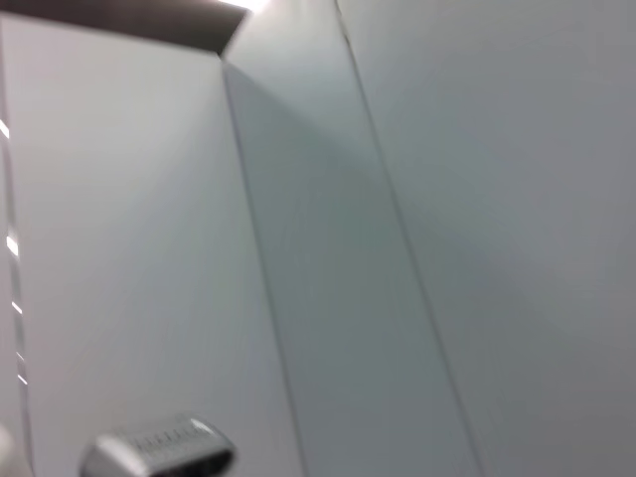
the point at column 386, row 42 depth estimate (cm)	82.7
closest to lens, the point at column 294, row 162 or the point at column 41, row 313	point at column 41, row 313
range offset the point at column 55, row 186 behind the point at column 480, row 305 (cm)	27.3
